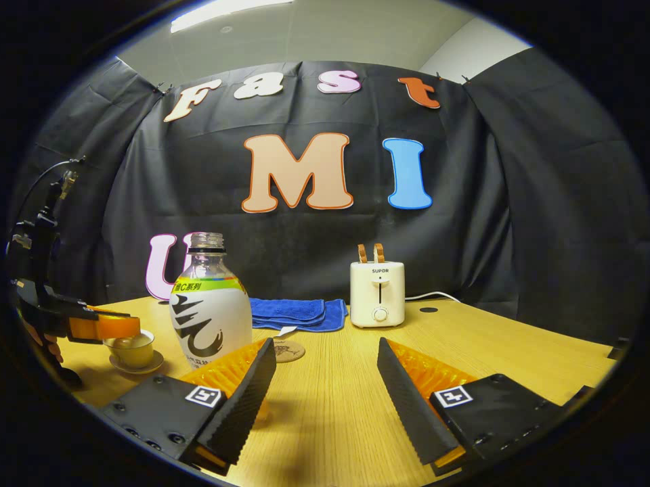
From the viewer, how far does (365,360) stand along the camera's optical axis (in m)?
0.32

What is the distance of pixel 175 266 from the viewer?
70.0cm

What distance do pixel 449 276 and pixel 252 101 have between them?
113.6cm

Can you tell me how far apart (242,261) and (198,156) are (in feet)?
1.69

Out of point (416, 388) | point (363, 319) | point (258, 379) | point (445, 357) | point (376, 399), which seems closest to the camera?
point (416, 388)

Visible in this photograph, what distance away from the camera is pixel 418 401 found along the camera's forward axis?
0.207 ft

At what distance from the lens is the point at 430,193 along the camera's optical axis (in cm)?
71.1

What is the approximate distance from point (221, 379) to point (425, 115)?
1073 mm

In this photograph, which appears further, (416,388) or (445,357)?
(445,357)

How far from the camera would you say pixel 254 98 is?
69.9 cm

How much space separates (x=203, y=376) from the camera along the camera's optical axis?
8.2 centimetres

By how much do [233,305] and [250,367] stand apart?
5.8 cm

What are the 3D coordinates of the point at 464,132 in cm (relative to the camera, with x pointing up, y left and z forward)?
(55.4, -59.1, 67.4)

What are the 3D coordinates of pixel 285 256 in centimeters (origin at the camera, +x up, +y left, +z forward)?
(-5.0, 13.4, 72.1)

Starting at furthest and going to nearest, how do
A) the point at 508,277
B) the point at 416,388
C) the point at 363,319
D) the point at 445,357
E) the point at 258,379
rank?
the point at 508,277 > the point at 363,319 > the point at 445,357 > the point at 258,379 > the point at 416,388

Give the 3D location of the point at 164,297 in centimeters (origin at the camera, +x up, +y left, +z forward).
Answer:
(-22.8, 61.6, 63.4)

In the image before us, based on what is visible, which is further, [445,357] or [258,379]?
[445,357]

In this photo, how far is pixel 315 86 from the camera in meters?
0.73

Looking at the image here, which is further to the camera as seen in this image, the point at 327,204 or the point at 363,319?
the point at 327,204

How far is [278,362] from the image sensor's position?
31.2 cm

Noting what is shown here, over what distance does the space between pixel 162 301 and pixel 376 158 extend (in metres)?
1.01

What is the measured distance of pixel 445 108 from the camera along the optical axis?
70.3 cm

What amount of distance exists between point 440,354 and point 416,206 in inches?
22.34
